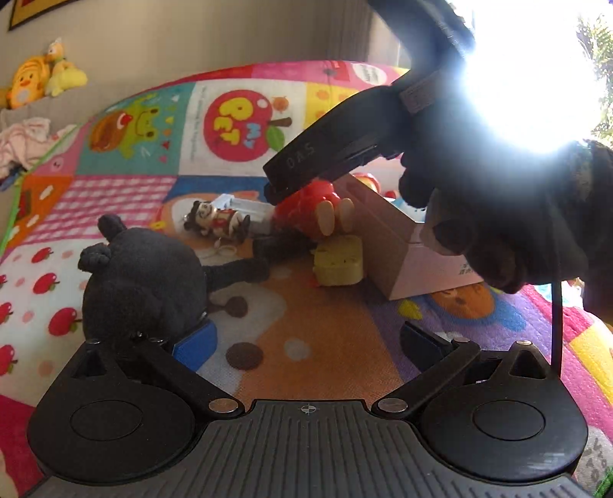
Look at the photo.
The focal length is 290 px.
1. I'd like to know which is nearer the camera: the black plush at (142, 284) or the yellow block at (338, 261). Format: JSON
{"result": "black plush"}
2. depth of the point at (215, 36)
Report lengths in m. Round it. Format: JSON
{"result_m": 0.94}
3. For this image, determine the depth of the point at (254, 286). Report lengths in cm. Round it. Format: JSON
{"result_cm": 22}
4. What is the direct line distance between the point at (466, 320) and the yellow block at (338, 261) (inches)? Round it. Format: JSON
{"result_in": 5}
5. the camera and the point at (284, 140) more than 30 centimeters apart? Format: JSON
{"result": true}
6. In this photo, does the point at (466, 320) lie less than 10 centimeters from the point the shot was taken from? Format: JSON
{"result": false}
